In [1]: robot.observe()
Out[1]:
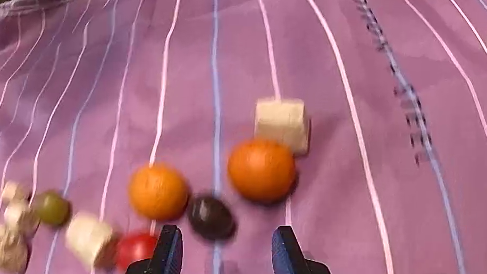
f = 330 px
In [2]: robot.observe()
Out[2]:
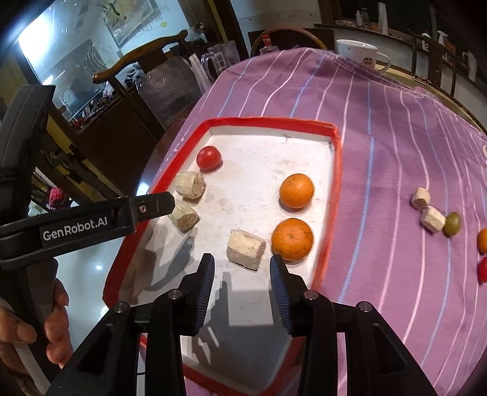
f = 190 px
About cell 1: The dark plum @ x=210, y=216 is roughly 22mm across.
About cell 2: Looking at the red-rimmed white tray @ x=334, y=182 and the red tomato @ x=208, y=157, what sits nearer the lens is the red-rimmed white tray.
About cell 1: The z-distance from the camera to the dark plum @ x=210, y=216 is 164mm.
